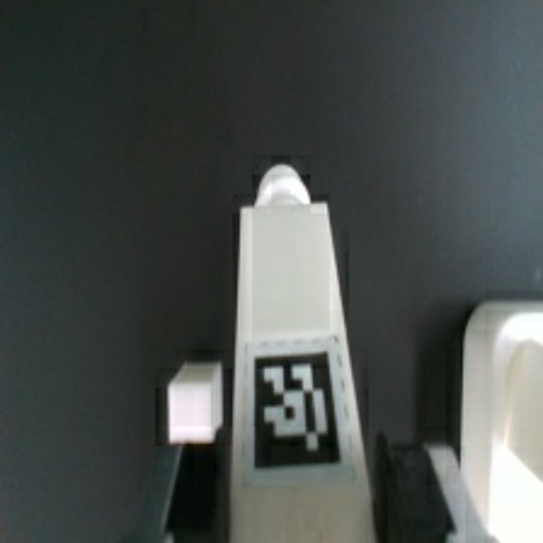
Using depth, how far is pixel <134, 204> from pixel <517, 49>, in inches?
8.4 in
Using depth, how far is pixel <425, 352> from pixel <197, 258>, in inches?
5.0 in
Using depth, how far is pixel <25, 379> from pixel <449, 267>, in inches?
9.3 in
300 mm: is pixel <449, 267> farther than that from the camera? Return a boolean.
false
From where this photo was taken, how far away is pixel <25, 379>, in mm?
214 mm
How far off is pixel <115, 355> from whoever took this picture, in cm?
21.3 cm
